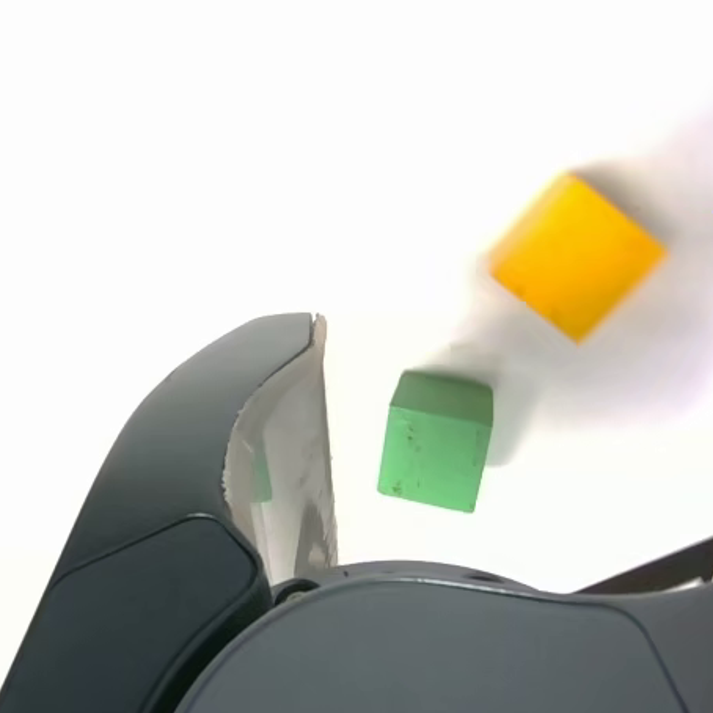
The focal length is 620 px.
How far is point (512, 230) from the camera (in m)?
0.233
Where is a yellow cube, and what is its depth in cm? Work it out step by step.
Pixel: (574, 256)
Opposite edges: (532, 310), (615, 206)
Size in the image = √((615 - 532)² + (310 - 206)²) = 133 px
True size ≈ 4.2 cm
Distance from the camera = focal length × true size / size in the image = 620 × 4.2 / 133 = 19.6 cm
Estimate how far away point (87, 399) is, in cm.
31.8
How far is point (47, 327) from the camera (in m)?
0.308
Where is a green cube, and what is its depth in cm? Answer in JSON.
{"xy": [434, 440], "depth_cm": 23.9}
